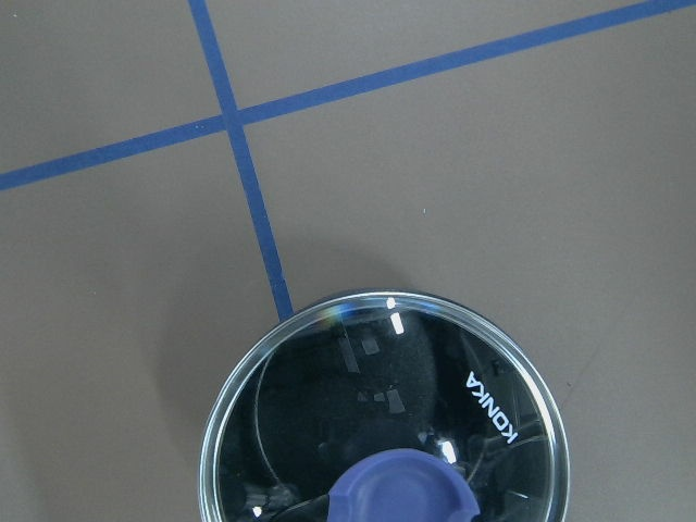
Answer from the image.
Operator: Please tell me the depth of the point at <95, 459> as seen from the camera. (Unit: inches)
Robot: 12.7in from the camera.
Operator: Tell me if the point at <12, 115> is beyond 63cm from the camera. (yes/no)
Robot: no
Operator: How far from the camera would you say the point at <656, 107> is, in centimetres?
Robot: 32.8cm from the camera.
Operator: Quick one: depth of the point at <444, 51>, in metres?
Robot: About 0.324m from the camera.
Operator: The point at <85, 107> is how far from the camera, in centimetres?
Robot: Around 31.7cm.
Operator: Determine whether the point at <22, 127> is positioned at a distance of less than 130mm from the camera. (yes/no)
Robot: no
